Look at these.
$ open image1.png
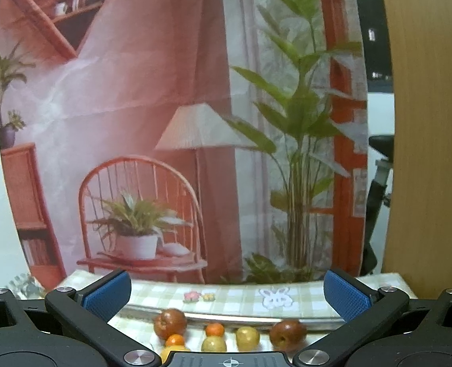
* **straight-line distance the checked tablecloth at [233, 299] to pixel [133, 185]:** 446 millimetres
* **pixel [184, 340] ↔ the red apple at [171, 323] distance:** 55 millimetres
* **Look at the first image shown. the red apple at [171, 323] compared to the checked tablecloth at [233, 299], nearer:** the red apple
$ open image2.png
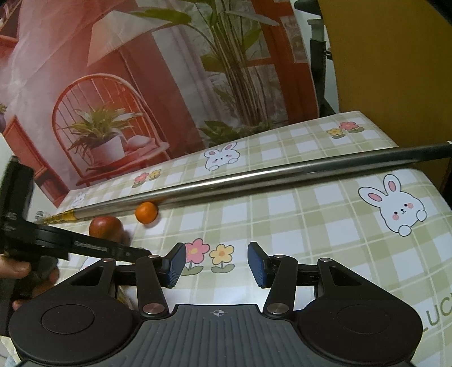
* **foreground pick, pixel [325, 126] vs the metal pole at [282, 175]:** the metal pole at [282, 175]
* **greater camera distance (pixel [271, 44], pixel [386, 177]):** pixel [271, 44]
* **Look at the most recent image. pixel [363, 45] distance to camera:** 244 millimetres
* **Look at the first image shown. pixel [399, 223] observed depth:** 640 millimetres
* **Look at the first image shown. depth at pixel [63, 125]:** 826 millimetres
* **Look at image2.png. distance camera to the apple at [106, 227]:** 297 millimetres
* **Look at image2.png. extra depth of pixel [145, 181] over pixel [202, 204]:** 129 millimetres
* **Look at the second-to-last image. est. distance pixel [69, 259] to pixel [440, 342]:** 1112 millimetres
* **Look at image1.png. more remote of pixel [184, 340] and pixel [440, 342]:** pixel [184, 340]
